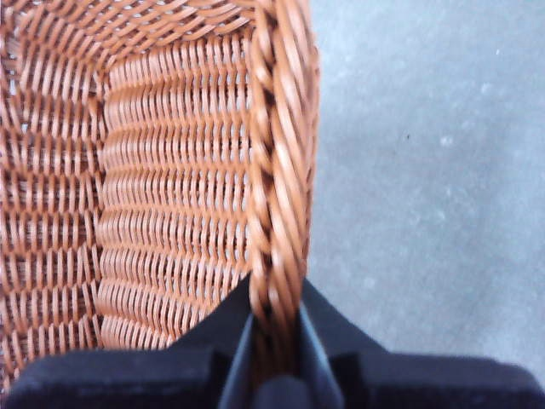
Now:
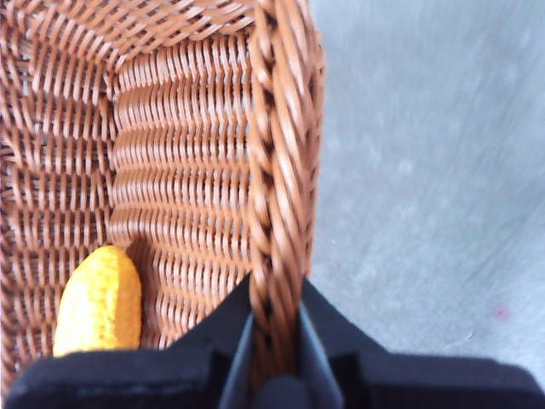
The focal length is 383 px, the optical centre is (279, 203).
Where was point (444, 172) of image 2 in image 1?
[399, 288]
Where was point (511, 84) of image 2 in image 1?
[440, 224]
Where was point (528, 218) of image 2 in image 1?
[465, 326]
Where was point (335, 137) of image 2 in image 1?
[313, 258]
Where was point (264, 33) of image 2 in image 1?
moved
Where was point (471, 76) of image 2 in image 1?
[412, 217]
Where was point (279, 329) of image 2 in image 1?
moved
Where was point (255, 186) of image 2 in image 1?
moved
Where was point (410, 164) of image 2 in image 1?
[372, 281]
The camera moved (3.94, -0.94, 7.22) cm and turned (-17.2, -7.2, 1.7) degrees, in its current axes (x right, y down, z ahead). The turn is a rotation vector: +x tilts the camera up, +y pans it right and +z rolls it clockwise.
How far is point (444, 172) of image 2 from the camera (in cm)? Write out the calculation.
Match in image 1: (399, 288)
Lens distortion: small
With the camera's turn undone = (399, 288) rotated by (17.2, 7.2, -1.7) degrees = (452, 168)
Disparity in x = 452 − 444 = 8 px, too small to triangulate
Depth ≈ 29.4 cm
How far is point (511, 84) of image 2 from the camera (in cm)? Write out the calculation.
Match in image 1: (440, 224)
Lens distortion: small
With the camera's turn undone = (440, 224) rotated by (17.2, 7.2, -1.7) degrees = (506, 98)
Disparity in y = 98 − 84 = 14 px
Pixels from centre = 98 − 203 = -105 px
Depth = (focal length × move down − pixels from centre × move ahead) ÷ disparity = (383 × (-0.94) − (-105) × 7.22) ÷ 14 = (-360.02 − (-758.1)) ÷ 14 = 398.08 ÷ 14 = 28.4 cm
